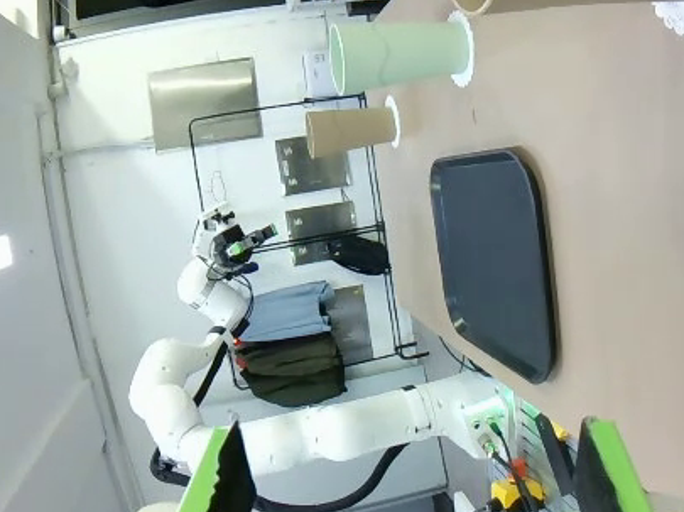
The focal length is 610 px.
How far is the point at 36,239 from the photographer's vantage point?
12.358 ft

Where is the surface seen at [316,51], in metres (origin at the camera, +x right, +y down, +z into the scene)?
(-0.211, -1.551, 4.481)

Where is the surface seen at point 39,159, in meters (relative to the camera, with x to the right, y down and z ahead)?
(-2.167, -0.683, 3.975)

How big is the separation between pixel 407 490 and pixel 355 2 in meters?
4.07

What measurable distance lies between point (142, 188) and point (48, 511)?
241.3 cm

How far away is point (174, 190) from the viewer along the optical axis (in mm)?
4466

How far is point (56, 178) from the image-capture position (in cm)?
418.9

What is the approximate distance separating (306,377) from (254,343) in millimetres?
457

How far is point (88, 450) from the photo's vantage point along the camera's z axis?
13.089 feet

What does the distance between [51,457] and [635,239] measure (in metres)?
3.70

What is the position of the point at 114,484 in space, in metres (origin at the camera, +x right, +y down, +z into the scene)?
(-1.814, 1.759, 4.343)

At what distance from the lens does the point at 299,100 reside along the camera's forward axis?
4501mm

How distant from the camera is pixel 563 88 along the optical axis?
1.681 ft

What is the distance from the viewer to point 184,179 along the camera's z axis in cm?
446.4

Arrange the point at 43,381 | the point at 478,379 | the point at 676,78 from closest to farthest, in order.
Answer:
the point at 676,78 < the point at 478,379 < the point at 43,381

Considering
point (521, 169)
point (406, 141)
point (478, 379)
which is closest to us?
point (521, 169)

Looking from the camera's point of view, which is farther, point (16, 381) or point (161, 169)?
point (161, 169)

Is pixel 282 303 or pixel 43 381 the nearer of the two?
pixel 43 381

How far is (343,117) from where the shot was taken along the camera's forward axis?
108.9 cm

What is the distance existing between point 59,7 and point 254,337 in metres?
3.03

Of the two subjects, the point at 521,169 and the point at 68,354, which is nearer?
the point at 521,169

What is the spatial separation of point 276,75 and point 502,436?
151.71 inches

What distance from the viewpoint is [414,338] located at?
4806 mm
